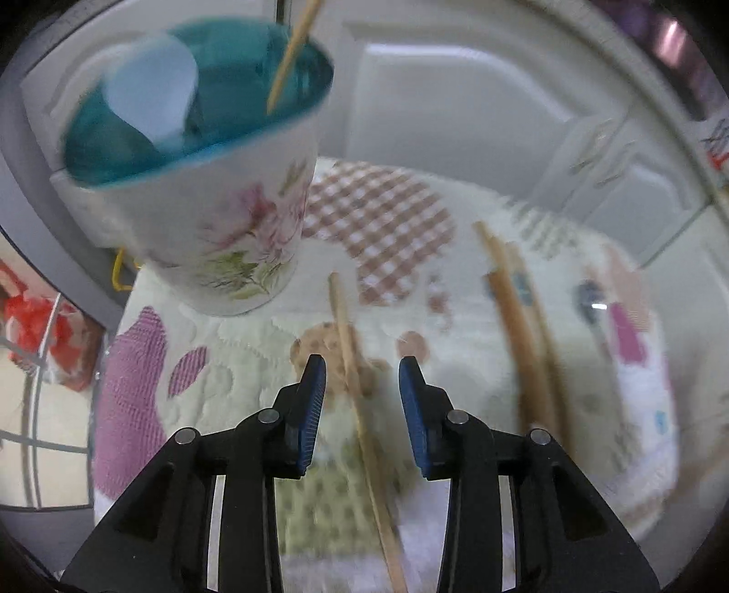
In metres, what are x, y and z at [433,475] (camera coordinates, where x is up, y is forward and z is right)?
(-0.051, 0.067, 0.021)

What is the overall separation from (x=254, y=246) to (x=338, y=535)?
145mm

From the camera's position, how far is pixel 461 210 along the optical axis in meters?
0.226

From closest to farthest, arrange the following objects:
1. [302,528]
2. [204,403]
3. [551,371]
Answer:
1. [302,528]
2. [204,403]
3. [551,371]

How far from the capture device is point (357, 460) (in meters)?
0.127

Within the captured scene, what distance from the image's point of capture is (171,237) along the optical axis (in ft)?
0.254

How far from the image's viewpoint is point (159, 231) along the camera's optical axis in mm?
73

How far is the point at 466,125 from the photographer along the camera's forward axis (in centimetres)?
27.0

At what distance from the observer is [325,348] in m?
0.154

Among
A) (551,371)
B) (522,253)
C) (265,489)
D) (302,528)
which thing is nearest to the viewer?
(265,489)

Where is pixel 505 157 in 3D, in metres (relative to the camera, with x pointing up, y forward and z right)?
(0.187, 0.303, 0.192)

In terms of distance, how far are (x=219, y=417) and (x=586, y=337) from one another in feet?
0.924

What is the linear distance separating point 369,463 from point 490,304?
132 mm

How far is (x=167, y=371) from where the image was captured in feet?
0.431

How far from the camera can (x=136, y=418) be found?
113 mm

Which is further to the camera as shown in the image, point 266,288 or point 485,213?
point 485,213

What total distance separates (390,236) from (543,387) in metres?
0.155

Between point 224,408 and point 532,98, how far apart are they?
0.408m

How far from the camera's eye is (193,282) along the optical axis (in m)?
0.109

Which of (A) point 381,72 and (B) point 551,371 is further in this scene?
(A) point 381,72

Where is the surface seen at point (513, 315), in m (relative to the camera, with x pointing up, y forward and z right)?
(-0.012, 0.178, 0.109)

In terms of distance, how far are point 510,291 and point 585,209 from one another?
1.184 ft

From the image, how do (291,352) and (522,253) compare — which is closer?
(291,352)
